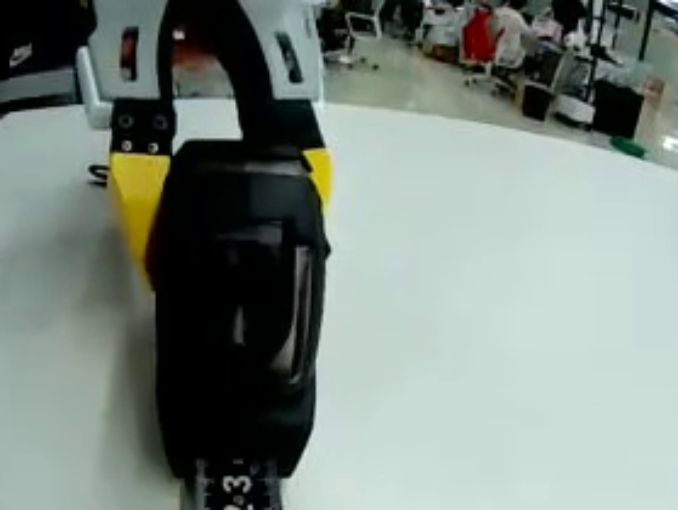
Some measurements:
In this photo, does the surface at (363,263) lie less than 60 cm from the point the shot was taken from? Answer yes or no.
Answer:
yes
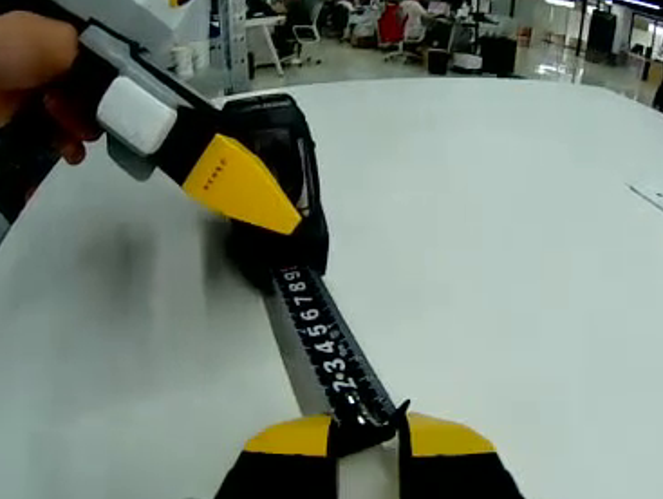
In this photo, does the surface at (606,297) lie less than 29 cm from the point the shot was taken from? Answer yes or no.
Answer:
yes
